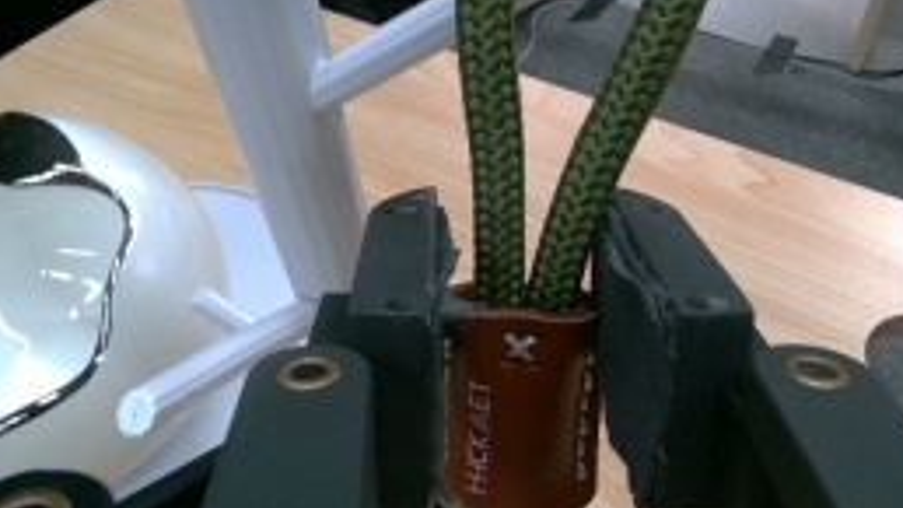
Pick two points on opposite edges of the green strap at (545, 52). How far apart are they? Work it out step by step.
Real size: about 2.3 cm
Edges: (460, 52), (680, 52)
Size in the image = 680 - 460 = 220 px
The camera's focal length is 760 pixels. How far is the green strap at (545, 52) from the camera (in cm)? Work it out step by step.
Distance = focal length * real size / size in the image = 760 * 2.3 / 220 = 7.9 cm
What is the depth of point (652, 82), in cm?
8.2
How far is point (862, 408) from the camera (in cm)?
6.5
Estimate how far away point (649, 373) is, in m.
0.078
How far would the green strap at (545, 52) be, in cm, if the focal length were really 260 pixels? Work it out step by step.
Distance = focal length * real size / size in the image = 260 * 2.3 / 220 = 2.7 cm
